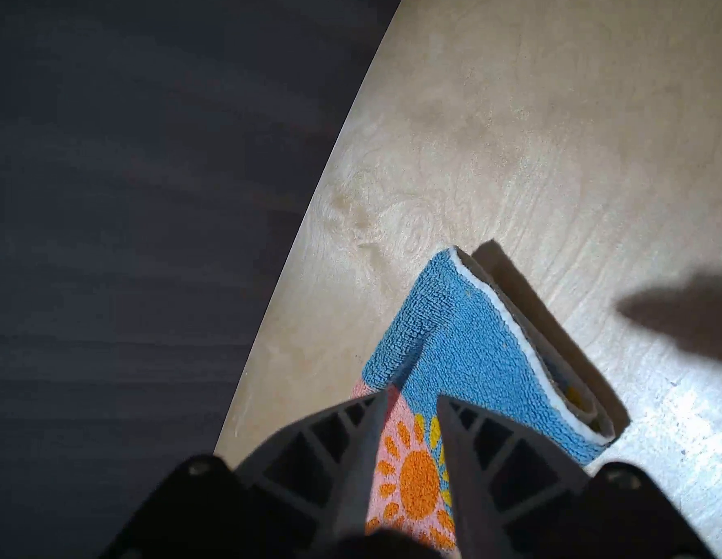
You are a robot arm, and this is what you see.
Prompt: How far away does pixel <712, 115> sit from the point where this was shot? Give it in meters.
Response: Approximately 0.153 m

Prompt: What's the range from the camera to pixel <605, 370>? Give it in meters.
Response: Approximately 0.187 m

Prompt: Is pixel <253, 319> at less than 0.6 m from the camera? Return a boolean.
Response: False

Prompt: I'd like to know how much farther pixel <543, 277> is than pixel <566, 399> from where the camera is. Give it in meters.
Response: Approximately 0.052 m

Prompt: the depth at pixel <550, 227>? Give it in meters.
Response: Approximately 0.221 m

Prompt: For this image, determine the depth of pixel <249, 345>. Give it in meters.
Response: Approximately 1.317 m

Prompt: Tell me the distance between pixel <566, 399> and pixel <605, 370>. Give it in meters.
Response: Approximately 0.037 m

